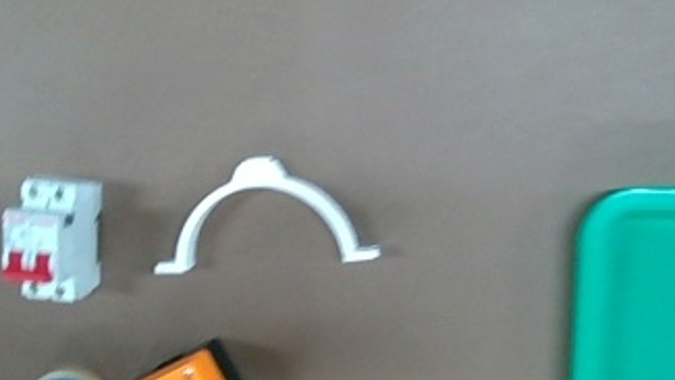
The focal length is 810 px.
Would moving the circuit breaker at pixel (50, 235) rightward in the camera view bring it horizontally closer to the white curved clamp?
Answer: Yes
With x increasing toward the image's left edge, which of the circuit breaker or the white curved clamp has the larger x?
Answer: The circuit breaker
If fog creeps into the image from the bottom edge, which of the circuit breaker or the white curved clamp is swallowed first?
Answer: The circuit breaker
